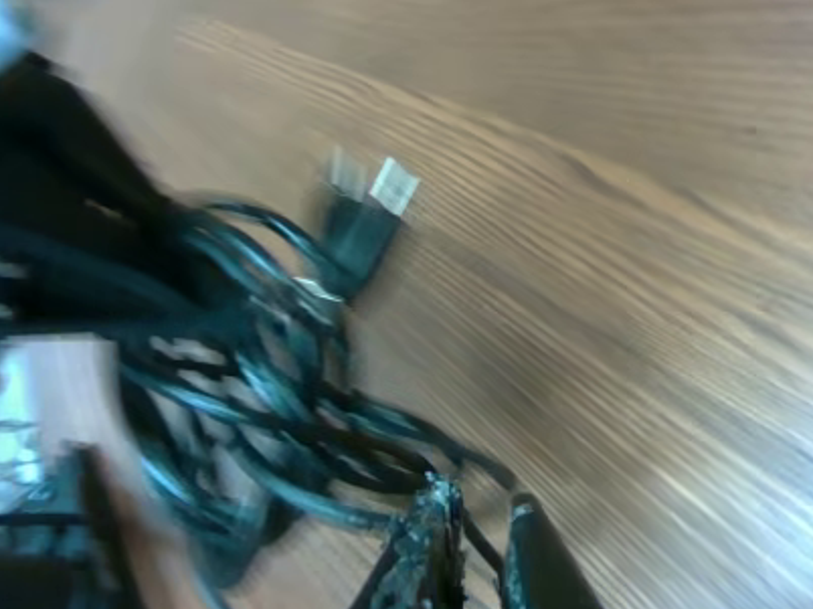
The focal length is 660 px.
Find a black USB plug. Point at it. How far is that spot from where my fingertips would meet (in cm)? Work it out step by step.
Where the fingertips would meet: at (491, 525), depth ≈ 9.5 cm
Black USB plug: at (365, 213), depth ≈ 17.6 cm
Ahead = object depth - fingertip depth = 17.6 - 9.5 = 8.1 cm
Right of the fingertips ≈ -3.4 cm
Down from the fingertips ≈ -5.4 cm
Total distance = √(ahead² + right² + down²) = √(8.1² + (-3.4)² + (-5.4)²) = 10.3 cm
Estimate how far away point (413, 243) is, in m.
0.380
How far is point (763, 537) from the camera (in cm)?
21.8
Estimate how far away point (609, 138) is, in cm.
32.0
